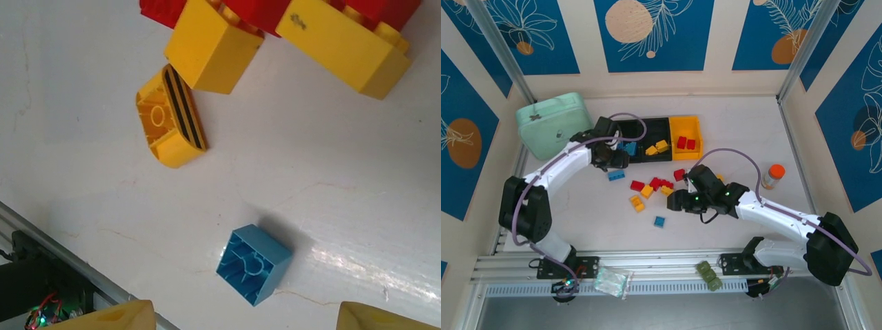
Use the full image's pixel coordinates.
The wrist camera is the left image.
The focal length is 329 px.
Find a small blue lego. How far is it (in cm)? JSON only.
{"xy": [253, 263], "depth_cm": 19.4}
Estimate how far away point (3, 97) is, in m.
0.424
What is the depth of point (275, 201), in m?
0.191
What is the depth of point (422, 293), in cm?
14.9
